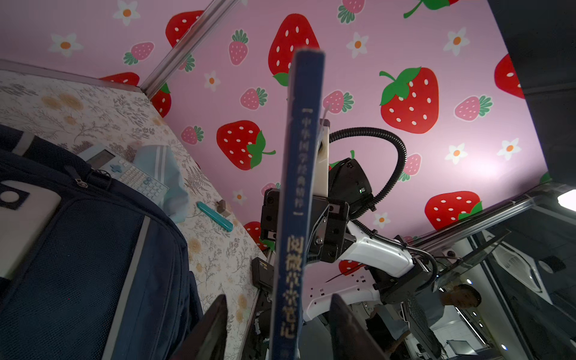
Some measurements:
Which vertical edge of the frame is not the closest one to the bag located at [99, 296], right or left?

Right

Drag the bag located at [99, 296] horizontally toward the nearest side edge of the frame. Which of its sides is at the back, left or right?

Right

